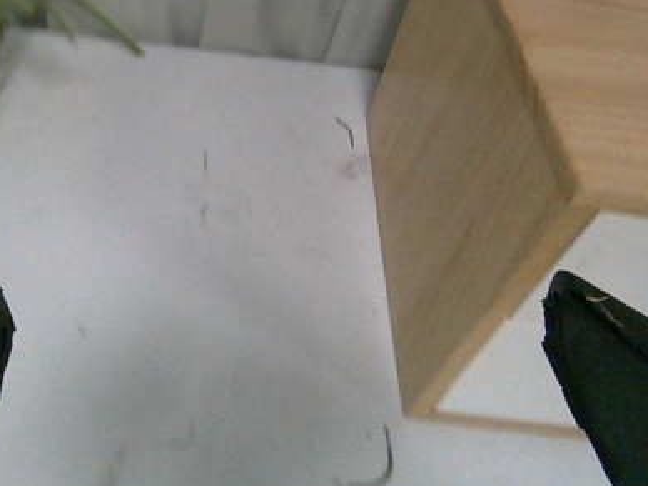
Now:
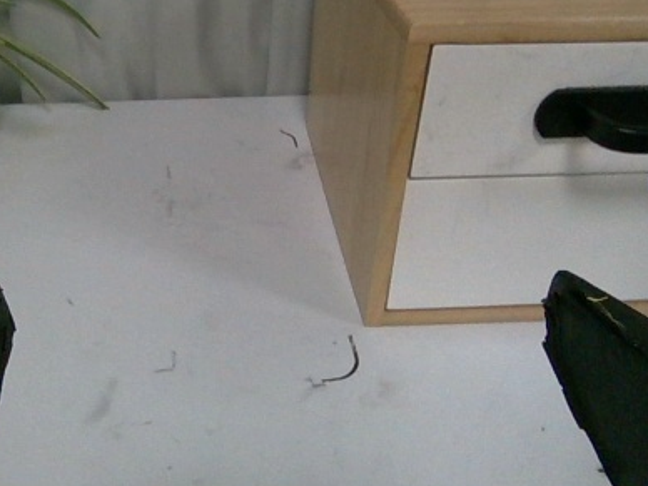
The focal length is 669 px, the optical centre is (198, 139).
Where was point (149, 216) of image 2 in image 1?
[178, 220]
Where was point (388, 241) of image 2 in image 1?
[459, 365]
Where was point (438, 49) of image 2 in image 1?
[603, 216]
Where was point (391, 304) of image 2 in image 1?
[443, 407]
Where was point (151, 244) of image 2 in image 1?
[177, 261]
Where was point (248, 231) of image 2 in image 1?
[287, 259]
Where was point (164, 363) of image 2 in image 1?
[179, 433]
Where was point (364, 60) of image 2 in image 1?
[482, 148]
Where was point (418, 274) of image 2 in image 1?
[481, 392]
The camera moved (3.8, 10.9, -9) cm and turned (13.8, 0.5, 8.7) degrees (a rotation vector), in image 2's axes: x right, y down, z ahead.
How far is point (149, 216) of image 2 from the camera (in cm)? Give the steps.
Same point in image 1: (178, 220)
Lens distortion: small
Corrected for the turn = (178, 220) rotated by (-13.8, -0.5, -8.7) degrees = (197, 394)
Parallax in y = 394 − 216 = 178 px
Pixels from centre = 394 − 139 = 255 px
Depth = (focal length × move down − pixels from centre × move ahead) ÷ parallax = (669 × 10.9 − 255 × (-9)) ÷ 178 = (7292.1 − (-2295)) ÷ 178 = 9587.1 ÷ 178 = 53.9 cm
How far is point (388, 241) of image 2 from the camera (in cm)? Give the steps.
Same point in image 1: (459, 365)
Lens distortion: small
Corrected for the turn = (459, 365) rotated by (-13.8, -0.5, -8.7) degrees = (529, 513)
Parallax in y = 513 − 241 = 272 px
Pixels from centre = 513 − 139 = 374 px
Depth = (focal length × move down − pixels from centre × move ahead) ÷ parallax = (669 × 10.9 − 374 × (-9)) ÷ 272 = (7292.1 − (-3366)) ÷ 272 = 10658.1 ÷ 272 = 39.2 cm
